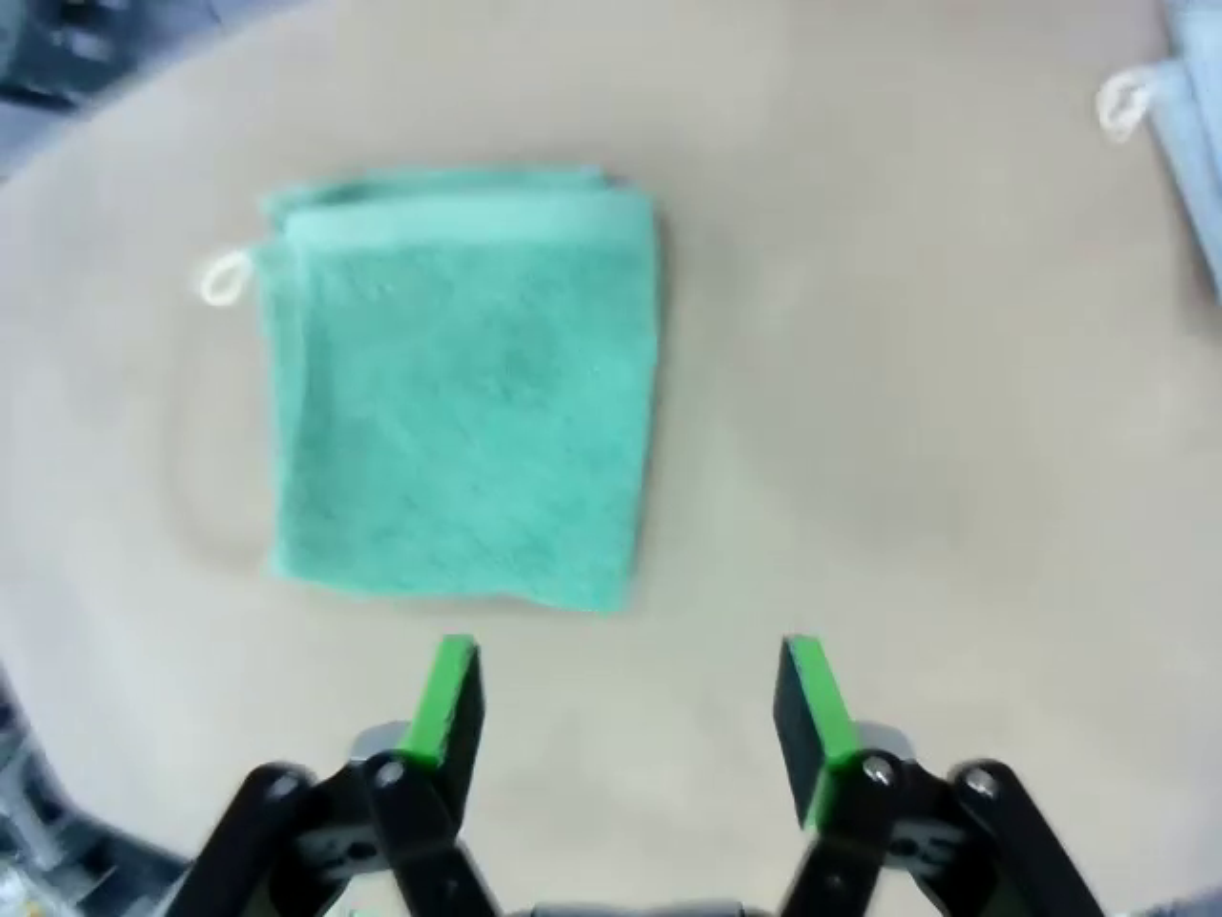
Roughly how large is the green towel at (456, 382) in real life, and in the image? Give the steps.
Actual span ≈ 18.2 cm
Edges: (456, 170), (456, 595)
Apparent span = 595 − 170 = 425 px
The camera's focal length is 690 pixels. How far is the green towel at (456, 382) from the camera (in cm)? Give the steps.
Distance from the camera = focal length × actual span / apparent span = 690 × 18.2 / 425 = 29.5 cm
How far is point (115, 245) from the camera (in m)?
0.318
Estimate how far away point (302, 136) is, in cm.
27.9
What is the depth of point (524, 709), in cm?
34.6
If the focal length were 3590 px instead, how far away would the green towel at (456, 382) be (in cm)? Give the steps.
Distance from the camera = focal length × actual span / apparent span = 3590 × 18.2 / 425 = 153.7 cm
